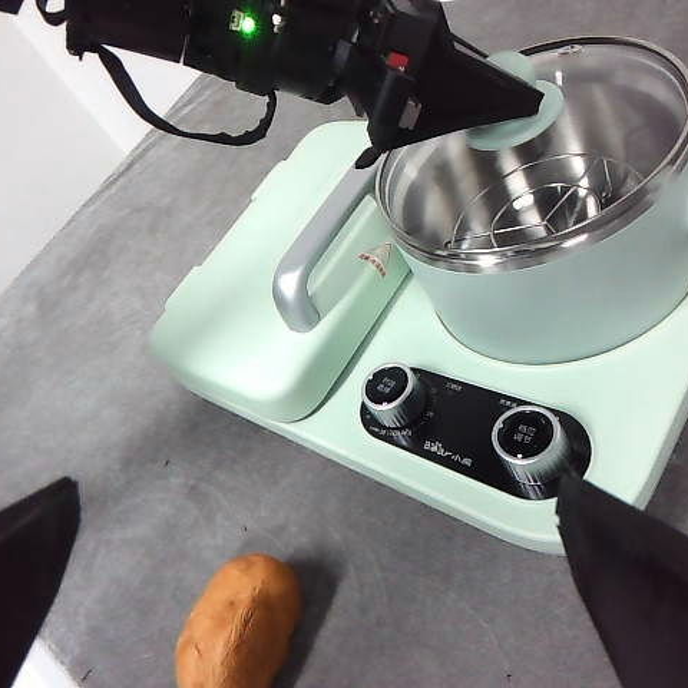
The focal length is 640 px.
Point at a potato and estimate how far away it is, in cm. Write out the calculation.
Location: (241, 621)
Opposite edges: (192, 610), (290, 644)
Span in pixels = sqrt((290 - 192)^2 + (644 - 610)^2) = 104 px
Real span ≈ 5.9 cm
Depth = focal length * real span / span in pixels = 640 * 5.9 / 104 = 36.3 cm
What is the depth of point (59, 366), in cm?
70.3
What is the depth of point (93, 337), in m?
0.704
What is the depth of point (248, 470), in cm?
48.1
